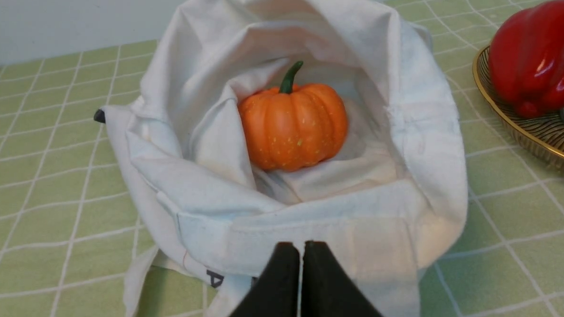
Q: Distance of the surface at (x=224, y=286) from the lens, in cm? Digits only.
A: 25.3
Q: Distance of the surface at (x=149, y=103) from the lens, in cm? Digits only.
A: 26.0
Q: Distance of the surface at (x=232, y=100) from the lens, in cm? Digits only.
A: 28.3
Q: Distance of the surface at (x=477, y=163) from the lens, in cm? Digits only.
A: 32.4
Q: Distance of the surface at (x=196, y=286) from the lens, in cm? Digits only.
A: 27.0
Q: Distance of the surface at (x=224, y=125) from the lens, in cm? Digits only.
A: 27.5
